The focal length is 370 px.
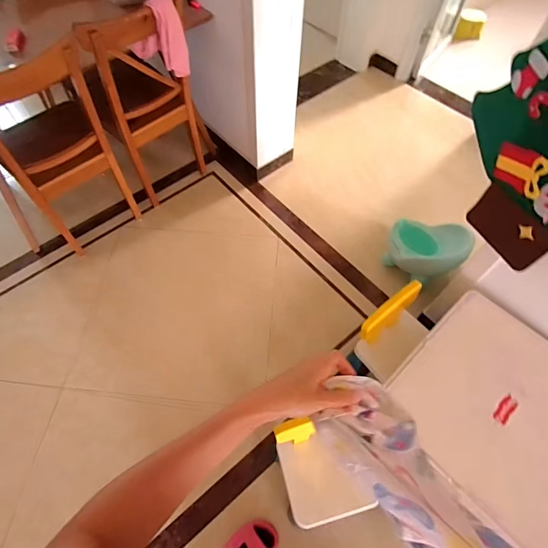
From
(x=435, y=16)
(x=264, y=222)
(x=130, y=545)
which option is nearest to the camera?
(x=130, y=545)

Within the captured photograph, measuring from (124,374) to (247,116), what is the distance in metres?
1.287

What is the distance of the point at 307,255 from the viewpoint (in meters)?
1.828

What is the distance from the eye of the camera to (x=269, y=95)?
5.425ft

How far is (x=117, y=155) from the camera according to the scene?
160.4cm

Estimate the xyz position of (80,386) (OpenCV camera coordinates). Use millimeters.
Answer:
(-812, 470, 1520)

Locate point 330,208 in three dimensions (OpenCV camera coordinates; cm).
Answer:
(32.0, -37.7, 210.6)

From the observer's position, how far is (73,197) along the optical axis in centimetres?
181.1

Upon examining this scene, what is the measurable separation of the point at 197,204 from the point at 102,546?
178.6 cm

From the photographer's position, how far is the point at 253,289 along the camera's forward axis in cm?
179.0

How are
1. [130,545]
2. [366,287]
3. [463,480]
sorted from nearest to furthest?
[130,545] → [463,480] → [366,287]

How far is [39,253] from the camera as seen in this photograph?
1.808 m

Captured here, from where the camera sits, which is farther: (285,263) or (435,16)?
(435,16)

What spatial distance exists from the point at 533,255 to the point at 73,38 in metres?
1.481

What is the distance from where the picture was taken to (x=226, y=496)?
4.289ft

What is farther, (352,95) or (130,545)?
(352,95)

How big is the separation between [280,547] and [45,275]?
1538 millimetres

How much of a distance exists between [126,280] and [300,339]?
864 millimetres

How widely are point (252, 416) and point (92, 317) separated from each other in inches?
59.76

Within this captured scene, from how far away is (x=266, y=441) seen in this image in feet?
4.600

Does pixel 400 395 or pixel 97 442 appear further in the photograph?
pixel 97 442

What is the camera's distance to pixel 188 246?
73.70 inches

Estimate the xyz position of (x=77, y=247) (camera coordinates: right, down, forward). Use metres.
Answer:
(-0.977, -0.134, 1.777)
